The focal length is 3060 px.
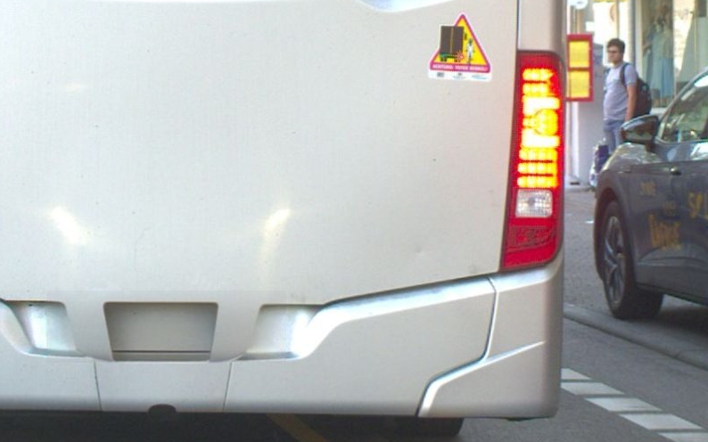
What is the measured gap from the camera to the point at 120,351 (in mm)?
9192

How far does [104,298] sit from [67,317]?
13cm

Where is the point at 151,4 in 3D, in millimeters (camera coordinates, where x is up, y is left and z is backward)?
(645, 608, -9157)

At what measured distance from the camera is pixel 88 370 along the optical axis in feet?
30.2

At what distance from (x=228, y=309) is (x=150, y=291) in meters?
0.24

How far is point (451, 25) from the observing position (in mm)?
9222

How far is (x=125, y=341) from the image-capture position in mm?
9202

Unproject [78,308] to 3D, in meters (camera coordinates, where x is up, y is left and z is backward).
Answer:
(-0.26, 0.83, -9.20)

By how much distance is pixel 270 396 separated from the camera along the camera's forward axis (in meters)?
9.23

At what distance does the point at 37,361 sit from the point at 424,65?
147 centimetres

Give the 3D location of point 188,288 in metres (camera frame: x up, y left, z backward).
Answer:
(-0.20, 0.50, -9.22)

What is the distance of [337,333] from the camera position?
9.23 metres

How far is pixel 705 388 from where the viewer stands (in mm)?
15273

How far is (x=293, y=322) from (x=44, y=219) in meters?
0.81

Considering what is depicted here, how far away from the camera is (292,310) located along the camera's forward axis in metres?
9.24

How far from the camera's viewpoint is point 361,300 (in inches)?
363
